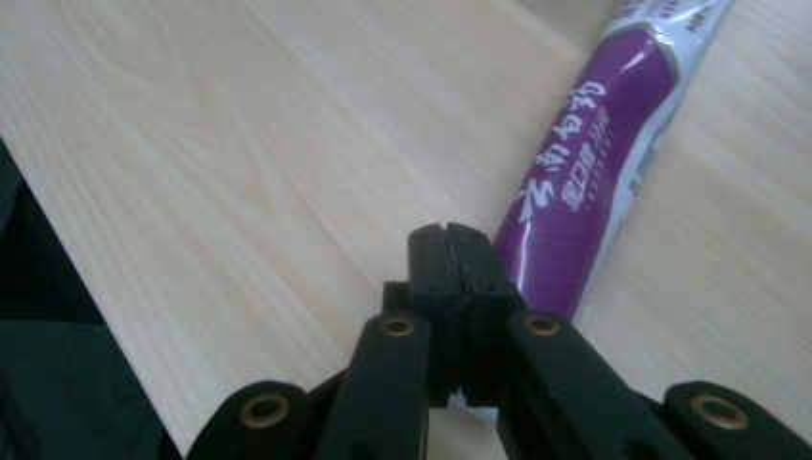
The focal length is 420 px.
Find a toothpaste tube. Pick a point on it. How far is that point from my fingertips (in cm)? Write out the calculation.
Where the fingertips would meet: at (438, 254), depth ≈ 11.2 cm
Toothpaste tube: at (585, 163), depth ≈ 13.3 cm
Ahead = object depth - fingertip depth = 13.3 - 11.2 = 2.1 cm
Right of the fingertips ≈ 4.9 cm
Down from the fingertips ≈ -2.8 cm
Straight-line distance = √(ahead² + right² + down²) = √(2.1² + 4.9² + (-2.8)²) = 6.0 cm
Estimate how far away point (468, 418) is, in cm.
11.7
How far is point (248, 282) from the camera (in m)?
0.137
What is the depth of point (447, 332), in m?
0.077
